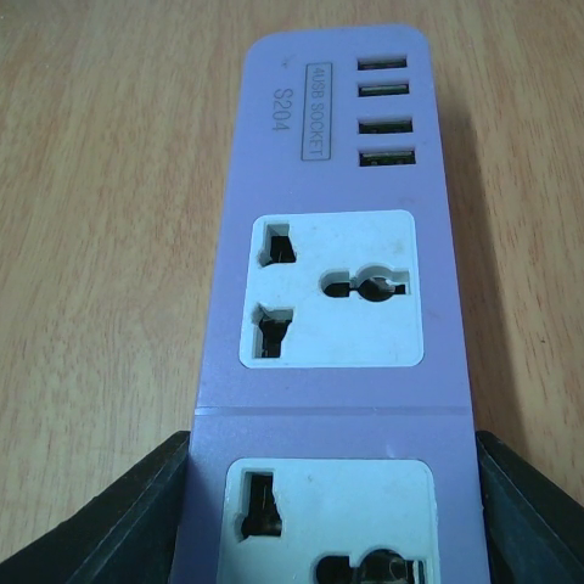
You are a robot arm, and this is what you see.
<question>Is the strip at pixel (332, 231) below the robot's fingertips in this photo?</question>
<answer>no</answer>
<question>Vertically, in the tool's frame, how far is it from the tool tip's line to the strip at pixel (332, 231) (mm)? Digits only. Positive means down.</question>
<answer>-40</answer>
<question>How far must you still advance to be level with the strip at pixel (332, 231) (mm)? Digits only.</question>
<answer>21</answer>
